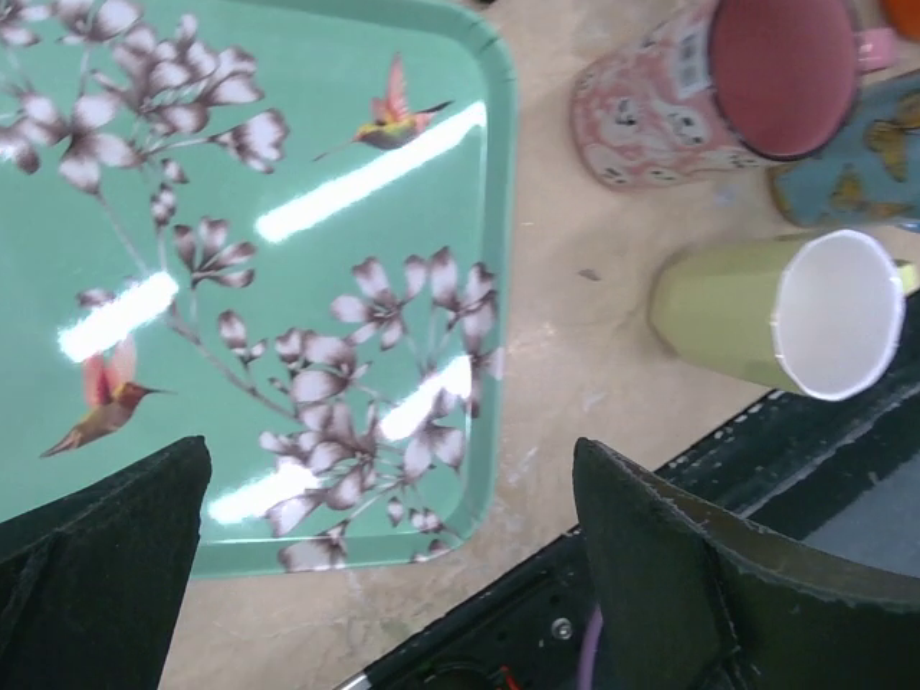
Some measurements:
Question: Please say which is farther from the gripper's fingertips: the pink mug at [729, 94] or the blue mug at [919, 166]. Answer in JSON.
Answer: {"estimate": "blue mug"}

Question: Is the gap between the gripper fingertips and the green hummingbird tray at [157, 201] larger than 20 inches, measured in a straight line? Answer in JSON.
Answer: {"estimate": false}

